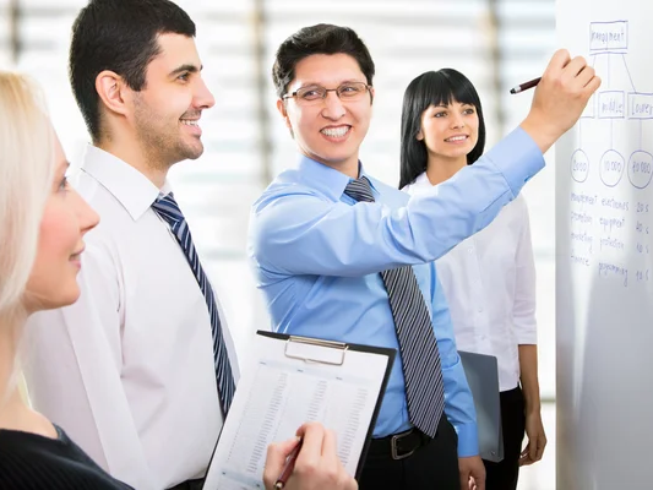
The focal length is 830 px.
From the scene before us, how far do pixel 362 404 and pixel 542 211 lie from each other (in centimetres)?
338

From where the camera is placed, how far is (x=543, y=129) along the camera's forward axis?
5.21 ft

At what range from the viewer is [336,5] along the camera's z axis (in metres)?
4.38

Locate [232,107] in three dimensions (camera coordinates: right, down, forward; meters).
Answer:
(-0.50, -0.72, 4.38)

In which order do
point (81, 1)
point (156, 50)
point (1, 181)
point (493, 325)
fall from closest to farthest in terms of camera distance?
point (1, 181), point (156, 50), point (493, 325), point (81, 1)

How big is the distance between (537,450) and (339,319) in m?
1.07

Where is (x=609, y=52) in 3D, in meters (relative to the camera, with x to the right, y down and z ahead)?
(0.63, -0.43, 1.86)

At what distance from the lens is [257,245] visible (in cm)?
187

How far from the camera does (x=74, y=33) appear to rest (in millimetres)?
1645

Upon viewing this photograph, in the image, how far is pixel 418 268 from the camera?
2.08 m

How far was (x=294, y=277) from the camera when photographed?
189 cm

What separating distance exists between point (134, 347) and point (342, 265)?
1.52 ft

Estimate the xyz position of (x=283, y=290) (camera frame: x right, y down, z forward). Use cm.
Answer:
(-10, 11, 191)

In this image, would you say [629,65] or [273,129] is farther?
[273,129]

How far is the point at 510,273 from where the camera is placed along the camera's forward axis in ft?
8.34

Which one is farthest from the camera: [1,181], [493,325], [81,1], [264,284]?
[81,1]

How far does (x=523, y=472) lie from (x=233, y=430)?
10.1ft

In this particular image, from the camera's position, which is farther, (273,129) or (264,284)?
(273,129)

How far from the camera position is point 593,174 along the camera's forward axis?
2.00 meters

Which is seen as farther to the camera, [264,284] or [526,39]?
[526,39]

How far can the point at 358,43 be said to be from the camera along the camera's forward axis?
6.71ft

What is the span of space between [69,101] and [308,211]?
2.83 m

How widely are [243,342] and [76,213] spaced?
3453mm
